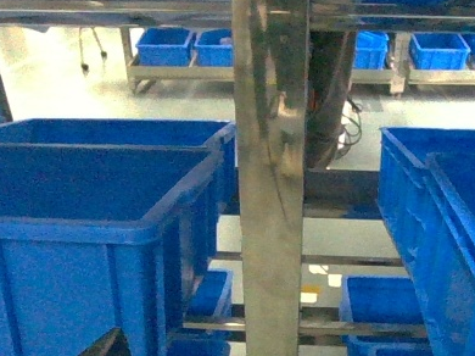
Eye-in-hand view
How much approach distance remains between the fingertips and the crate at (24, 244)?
277 millimetres
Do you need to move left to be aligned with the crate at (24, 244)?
Yes
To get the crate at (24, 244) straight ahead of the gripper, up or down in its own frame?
Down
